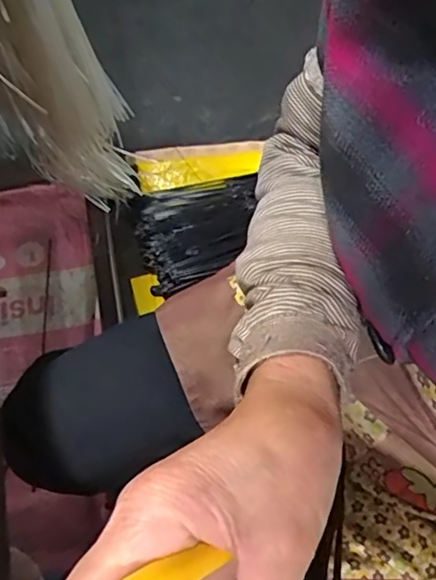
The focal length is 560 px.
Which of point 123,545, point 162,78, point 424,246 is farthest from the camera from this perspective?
point 162,78

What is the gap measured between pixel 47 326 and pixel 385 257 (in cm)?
104.5

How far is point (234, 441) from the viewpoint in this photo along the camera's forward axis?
0.206m

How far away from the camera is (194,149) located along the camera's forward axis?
127.2cm

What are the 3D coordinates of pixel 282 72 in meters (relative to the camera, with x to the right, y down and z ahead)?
(0.182, -0.603, 1.578)

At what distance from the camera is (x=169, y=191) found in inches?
51.19

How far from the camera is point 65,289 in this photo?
1.239m

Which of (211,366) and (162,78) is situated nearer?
(211,366)

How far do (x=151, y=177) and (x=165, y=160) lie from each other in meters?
0.050

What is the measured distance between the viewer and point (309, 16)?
1721 millimetres

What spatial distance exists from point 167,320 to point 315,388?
0.259 metres

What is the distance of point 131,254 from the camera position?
135.6 cm

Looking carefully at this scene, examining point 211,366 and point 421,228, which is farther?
point 211,366

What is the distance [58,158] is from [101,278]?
0.232 m

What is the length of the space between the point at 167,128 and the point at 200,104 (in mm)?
113

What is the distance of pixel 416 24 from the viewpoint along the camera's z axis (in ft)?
0.742

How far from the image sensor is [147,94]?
141.6 cm

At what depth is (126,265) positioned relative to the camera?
1.363 meters

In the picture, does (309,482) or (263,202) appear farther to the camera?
(263,202)

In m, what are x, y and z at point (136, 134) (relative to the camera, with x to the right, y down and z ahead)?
(-0.188, -0.363, 1.351)

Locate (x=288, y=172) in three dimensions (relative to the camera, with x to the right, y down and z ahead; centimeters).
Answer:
(4.5, -7.4, 35.5)

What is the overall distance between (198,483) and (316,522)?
0.151 feet

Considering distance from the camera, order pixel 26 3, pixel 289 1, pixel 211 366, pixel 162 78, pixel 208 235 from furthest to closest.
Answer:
pixel 289 1
pixel 162 78
pixel 208 235
pixel 26 3
pixel 211 366
